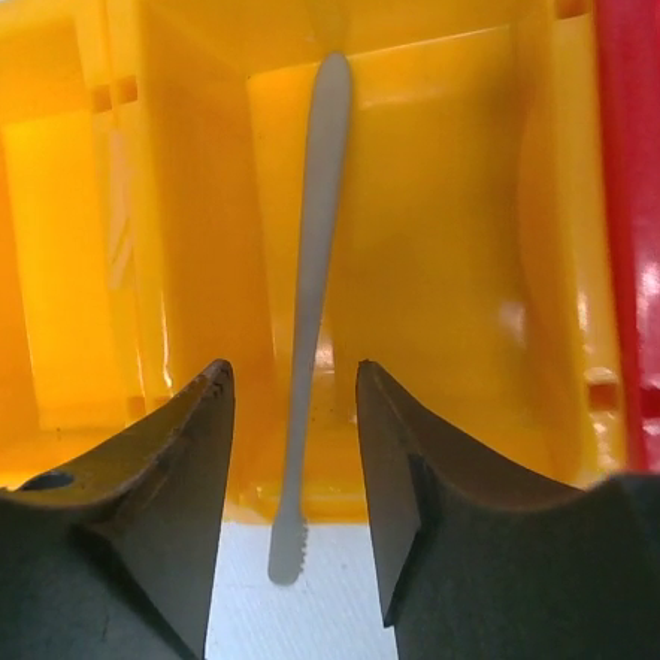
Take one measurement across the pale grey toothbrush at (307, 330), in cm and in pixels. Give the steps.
Real size ≈ 18.4 cm
Endpoints: (281, 584), (336, 52)
Size in pixels = √((336 - 281)² + (584 - 52)²) = 535 px
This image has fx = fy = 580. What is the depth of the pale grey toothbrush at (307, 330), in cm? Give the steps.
Depth = focal length × real size / size in pixels = 580 × 18.4 / 535 = 19.9 cm
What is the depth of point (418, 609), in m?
0.075
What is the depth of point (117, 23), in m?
0.157
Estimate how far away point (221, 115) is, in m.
0.201
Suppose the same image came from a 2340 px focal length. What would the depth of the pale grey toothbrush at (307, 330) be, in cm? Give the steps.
Depth = focal length × real size / size in pixels = 2340 × 18.4 / 535 = 80.5 cm
